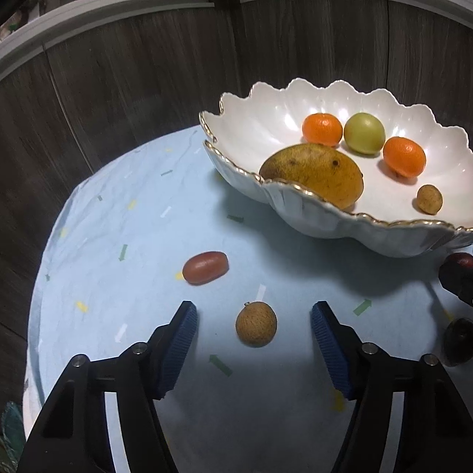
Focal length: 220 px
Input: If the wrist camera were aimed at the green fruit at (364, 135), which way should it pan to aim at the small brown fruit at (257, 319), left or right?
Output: left
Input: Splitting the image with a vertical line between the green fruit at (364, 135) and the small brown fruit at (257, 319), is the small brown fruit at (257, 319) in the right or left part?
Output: left
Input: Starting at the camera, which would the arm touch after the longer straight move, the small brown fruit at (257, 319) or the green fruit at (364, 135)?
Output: the green fruit
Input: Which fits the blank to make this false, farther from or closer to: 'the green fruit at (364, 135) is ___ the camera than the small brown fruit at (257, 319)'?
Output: closer to
